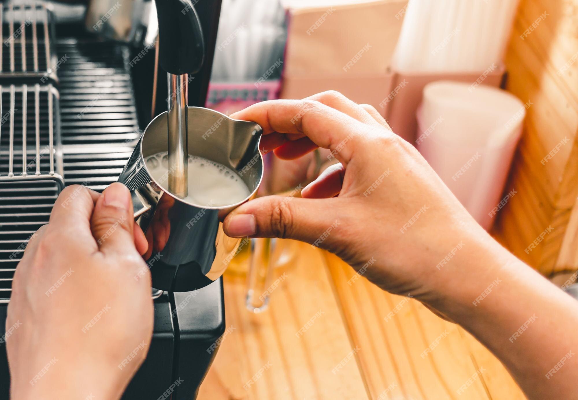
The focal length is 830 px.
The stainless steel milk pitcher located at x=184, y=220 less wide than 0.2m? Yes or no? yes
The stainless steel milk pitcher located at x=184, y=220 is how far from the camera? 0.405m
